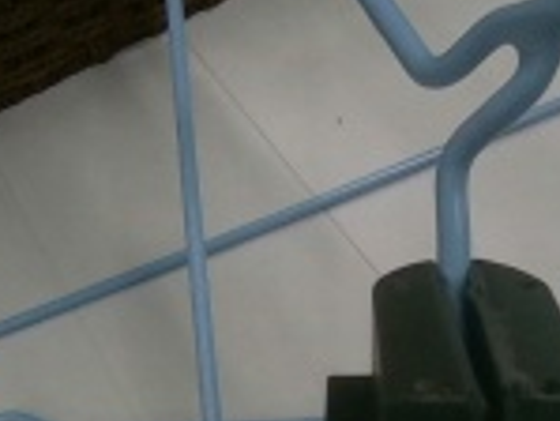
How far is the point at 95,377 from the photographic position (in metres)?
0.271

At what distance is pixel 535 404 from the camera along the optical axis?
0.071 metres

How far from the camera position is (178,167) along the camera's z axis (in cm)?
32.0

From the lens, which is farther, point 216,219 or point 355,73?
point 355,73

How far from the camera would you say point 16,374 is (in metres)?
0.278

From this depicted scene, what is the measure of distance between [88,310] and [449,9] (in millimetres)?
189

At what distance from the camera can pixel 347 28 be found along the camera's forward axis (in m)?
0.348

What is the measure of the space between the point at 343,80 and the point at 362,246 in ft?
0.262

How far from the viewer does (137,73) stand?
354mm

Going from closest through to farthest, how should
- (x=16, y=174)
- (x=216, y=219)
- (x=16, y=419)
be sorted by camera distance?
(x=16, y=419), (x=216, y=219), (x=16, y=174)

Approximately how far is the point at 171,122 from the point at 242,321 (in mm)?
98

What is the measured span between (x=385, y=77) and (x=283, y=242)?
0.277ft

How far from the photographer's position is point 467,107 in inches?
12.23

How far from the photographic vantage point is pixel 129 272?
289 millimetres

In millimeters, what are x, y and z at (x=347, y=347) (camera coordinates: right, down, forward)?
(22, 44, 260)

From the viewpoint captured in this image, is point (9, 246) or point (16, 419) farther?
point (9, 246)

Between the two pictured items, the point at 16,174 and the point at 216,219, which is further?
the point at 16,174

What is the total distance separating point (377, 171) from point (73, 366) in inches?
4.95

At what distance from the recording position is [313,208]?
0.294 m

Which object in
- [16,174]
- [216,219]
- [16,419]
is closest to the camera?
[16,419]

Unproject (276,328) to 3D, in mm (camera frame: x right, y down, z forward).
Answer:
(-1, 39, 269)

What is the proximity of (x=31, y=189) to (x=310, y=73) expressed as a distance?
0.383ft

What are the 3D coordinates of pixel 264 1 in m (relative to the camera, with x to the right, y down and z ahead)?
(-0.005, -0.089, 0.367)
